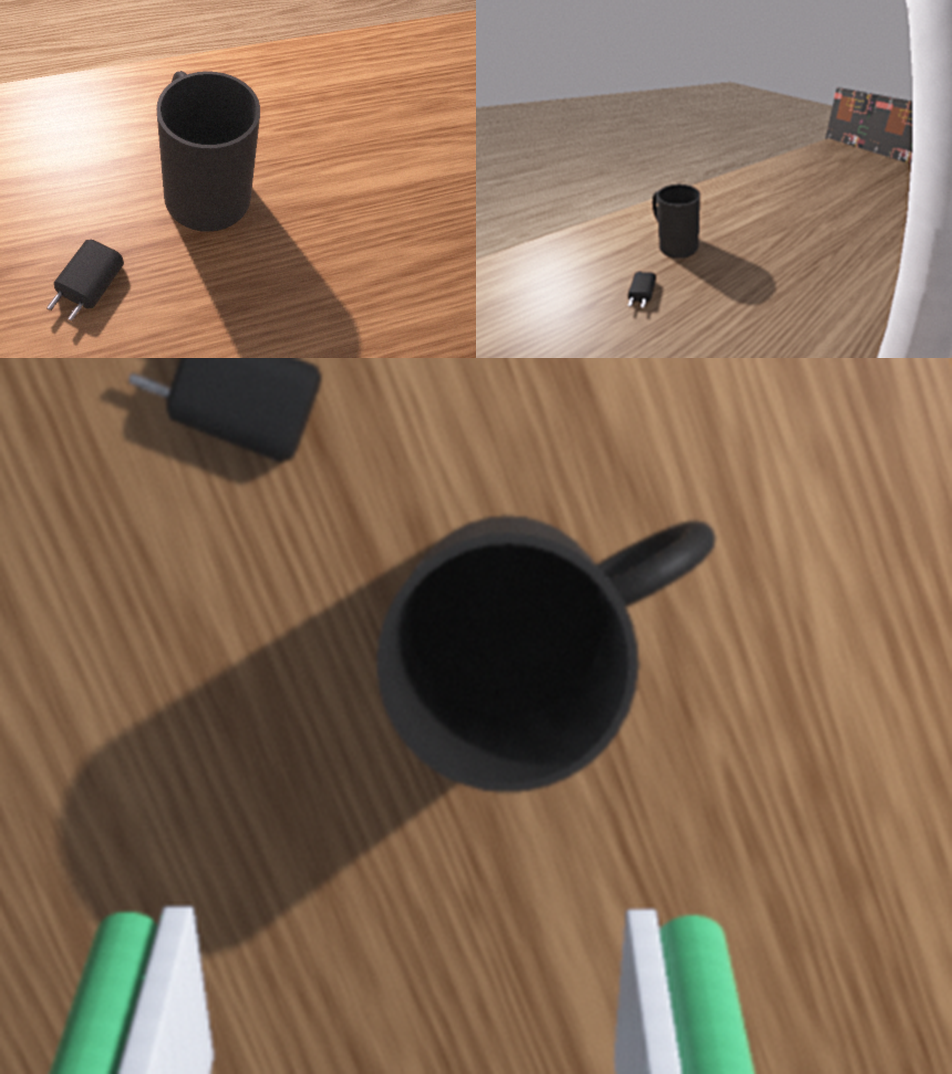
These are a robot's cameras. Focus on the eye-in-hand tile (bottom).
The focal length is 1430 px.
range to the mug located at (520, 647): 52.3 centimetres.
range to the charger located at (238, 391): 49.2 centimetres.
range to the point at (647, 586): 42.5 centimetres.
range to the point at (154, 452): 51.7 centimetres.
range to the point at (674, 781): 53.6 centimetres.
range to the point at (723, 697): 52.9 centimetres.
